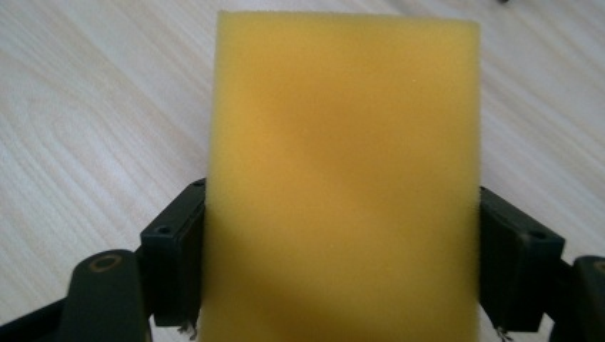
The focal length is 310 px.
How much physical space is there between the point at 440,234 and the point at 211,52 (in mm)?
119

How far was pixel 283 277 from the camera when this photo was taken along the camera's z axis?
0.07 meters

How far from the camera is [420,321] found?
0.237 ft

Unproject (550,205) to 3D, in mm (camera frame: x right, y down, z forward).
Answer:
(104, 15, 129)

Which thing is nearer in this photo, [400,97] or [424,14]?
[400,97]

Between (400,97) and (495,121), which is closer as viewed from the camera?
(400,97)

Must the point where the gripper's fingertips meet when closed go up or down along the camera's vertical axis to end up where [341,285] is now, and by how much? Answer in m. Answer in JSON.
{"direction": "down", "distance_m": 0.020}

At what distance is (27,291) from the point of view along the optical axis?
12.3 centimetres

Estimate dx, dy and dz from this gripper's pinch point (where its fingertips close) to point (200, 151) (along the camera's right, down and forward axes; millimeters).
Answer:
(-52, -15, 19)

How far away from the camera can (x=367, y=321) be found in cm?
7.2

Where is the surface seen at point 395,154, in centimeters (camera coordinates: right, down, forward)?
(2.2, -0.4, 7.2)

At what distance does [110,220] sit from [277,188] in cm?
9.3

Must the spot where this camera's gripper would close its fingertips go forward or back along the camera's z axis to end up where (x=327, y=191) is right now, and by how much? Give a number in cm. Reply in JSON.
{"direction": "back", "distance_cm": 4.0}

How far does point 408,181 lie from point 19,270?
15.3 cm

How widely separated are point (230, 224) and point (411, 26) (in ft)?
0.20

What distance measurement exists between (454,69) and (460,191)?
29mm

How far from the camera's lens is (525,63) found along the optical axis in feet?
0.45

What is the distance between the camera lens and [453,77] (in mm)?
72

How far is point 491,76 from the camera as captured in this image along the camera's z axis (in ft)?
0.45

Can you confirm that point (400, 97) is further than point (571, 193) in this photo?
No

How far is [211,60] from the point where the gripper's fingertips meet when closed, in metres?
0.08

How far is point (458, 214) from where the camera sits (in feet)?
0.24

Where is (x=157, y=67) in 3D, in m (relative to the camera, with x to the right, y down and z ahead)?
(-0.064, -0.046, 0.137)

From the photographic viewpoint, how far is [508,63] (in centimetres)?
13.8

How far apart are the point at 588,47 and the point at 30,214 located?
0.829ft
